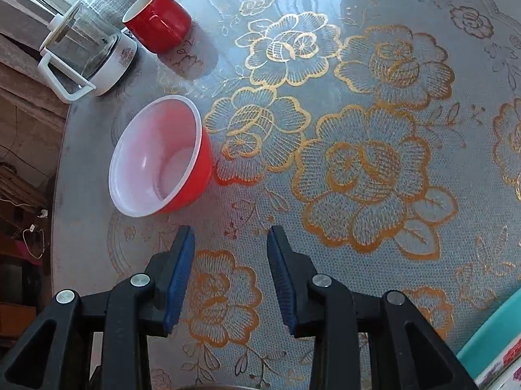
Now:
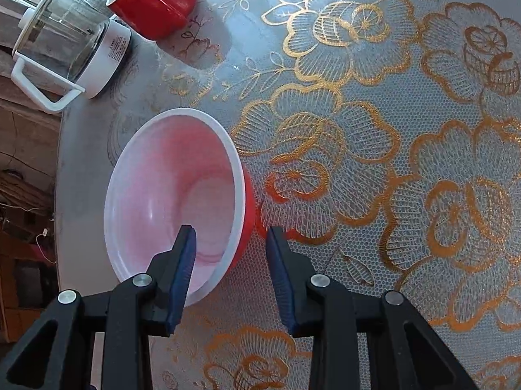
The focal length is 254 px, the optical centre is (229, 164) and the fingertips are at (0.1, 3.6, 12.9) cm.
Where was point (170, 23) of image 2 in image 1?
[169, 41]
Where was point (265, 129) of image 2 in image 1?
[225, 115]
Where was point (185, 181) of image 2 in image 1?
[168, 150]
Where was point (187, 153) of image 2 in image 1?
[172, 129]
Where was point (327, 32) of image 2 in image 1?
[275, 52]
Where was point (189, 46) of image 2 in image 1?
[182, 59]
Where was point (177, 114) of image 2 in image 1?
[168, 99]
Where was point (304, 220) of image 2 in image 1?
[244, 170]
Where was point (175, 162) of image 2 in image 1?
[163, 135]
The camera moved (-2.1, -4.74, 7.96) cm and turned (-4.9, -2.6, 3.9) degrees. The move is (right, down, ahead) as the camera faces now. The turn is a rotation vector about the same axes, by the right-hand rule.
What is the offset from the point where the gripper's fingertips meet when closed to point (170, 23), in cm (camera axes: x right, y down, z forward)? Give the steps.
Match in image 1: (169, 41)
Lens distortion: too large to triangulate
Depth by eye ≈ 25.6 cm
Right of the camera ≈ -6.9 cm
Down from the camera ≈ -16.4 cm
Offset = (right, down, depth) - fingertips = (-6.9, -16.4, 25.6) - (0.1, 3.6, 12.9) = (-7.0, -20.0, 12.7) cm
Between the fingers? no
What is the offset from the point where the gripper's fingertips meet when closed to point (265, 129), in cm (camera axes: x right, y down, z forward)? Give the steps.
Match in image 1: (225, 115)
Lens distortion: small
With the camera's turn undone = (225, 115) rotated by (4.9, 2.6, -3.9) degrees = (232, 92)
Parallax in y = 92 - 129 = -37 px
Pixels from centre = 92 - 164 = -72 px
Depth = (focal length * move down - pixels from centre * move ahead) / parallax = (254 * (-4.74) - (-72) * 7.96) / (-37) = (-1203.96 - (-573.12)) / (-37) = -630.84 / (-37) = 17.0 cm
Right of the camera = (x - centre x) * depth / focal length = (265 - 229) * 17.0 / 254 = 2.4 cm
Down from the camera = (y - centre y) * depth / focal length = (129 - 164) * 17.0 / 254 = -2.3 cm
Offset = (right, down, depth) - fingertips = (2.4, -2.3, 17.0) - (0.1, 3.6, 12.9) = (2.3, -5.9, 4.1) cm
Between the fingers? no
